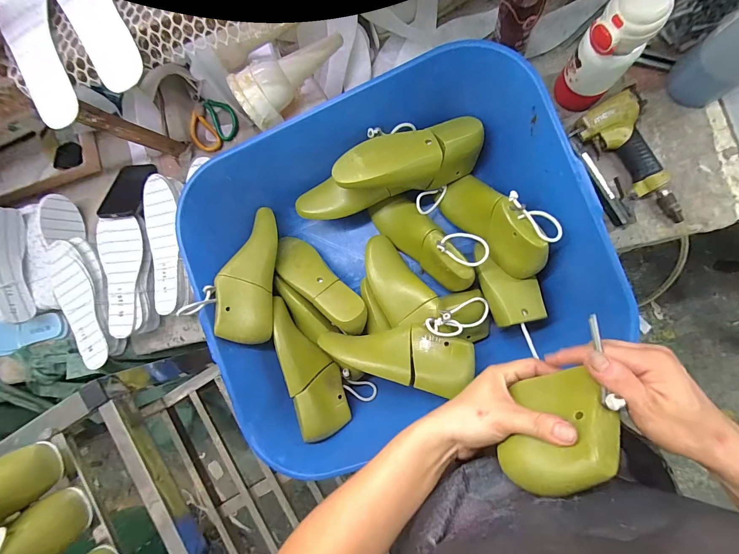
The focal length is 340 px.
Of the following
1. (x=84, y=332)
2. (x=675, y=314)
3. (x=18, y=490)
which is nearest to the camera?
(x=18, y=490)

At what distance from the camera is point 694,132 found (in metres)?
0.562

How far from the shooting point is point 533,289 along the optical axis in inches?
21.17

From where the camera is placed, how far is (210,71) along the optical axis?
21.18 inches

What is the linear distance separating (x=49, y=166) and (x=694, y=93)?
1285mm

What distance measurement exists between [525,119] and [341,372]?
49.1cm

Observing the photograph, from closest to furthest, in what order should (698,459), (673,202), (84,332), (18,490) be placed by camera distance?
1. (698,459)
2. (18,490)
3. (673,202)
4. (84,332)

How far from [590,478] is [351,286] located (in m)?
0.472

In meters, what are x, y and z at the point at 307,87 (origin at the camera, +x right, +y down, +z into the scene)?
(-0.104, -0.319, 0.566)

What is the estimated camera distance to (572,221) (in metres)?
0.466

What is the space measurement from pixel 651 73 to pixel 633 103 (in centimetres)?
9.4

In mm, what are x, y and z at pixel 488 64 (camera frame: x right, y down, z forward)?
(168, -300, 474)

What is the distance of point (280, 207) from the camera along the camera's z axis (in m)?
0.643

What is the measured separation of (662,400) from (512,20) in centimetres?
54.0

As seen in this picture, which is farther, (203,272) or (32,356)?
(32,356)

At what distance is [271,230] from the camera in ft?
1.943

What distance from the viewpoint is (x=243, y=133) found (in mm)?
713

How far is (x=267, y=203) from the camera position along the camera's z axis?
2.049ft

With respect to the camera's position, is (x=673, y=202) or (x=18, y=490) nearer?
(x=18, y=490)

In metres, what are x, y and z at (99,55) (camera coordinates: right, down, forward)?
(-0.312, -0.257, 0.390)

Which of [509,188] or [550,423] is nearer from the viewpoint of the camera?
[550,423]

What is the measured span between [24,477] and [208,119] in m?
0.661

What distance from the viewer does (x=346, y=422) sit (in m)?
0.564
